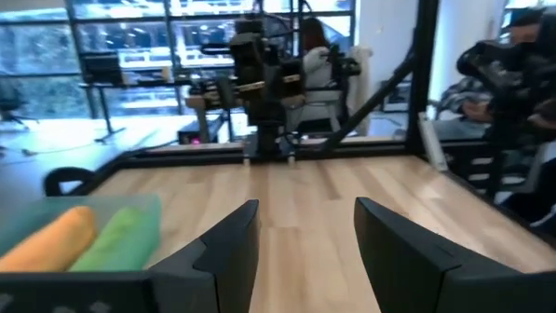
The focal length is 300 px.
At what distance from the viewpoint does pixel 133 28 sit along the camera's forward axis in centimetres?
347.3

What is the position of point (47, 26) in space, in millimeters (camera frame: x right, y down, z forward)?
(-2647, -1488, 3426)

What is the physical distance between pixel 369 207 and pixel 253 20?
0.539 metres

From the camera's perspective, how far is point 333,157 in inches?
29.13

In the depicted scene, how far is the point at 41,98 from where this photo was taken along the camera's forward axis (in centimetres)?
363.8

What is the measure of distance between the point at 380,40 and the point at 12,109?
4411 millimetres

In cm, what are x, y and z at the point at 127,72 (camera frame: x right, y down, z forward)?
(-161.5, -90.1, 321.1)

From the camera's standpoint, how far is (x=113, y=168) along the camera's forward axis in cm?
68.7

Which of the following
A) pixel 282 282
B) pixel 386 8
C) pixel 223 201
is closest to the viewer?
pixel 282 282

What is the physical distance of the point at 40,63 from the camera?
353.5 cm

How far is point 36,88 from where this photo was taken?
3605 millimetres

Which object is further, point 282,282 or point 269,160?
point 269,160

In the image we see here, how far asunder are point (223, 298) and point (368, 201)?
0.197 ft

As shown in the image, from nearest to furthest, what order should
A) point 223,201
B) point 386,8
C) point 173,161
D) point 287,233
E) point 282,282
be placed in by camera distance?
1. point 282,282
2. point 287,233
3. point 223,201
4. point 173,161
5. point 386,8

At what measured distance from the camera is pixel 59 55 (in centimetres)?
351.9

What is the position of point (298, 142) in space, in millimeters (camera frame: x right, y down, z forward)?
(53, -37, 784)

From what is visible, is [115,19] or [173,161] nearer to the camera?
[173,161]

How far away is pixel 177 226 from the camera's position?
449 mm

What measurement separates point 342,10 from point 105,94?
293.8 centimetres

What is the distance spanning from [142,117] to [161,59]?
0.745 meters

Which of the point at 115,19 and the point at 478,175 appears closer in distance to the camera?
the point at 478,175

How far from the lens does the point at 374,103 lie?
0.727 m

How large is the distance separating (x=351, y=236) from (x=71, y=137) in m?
4.004
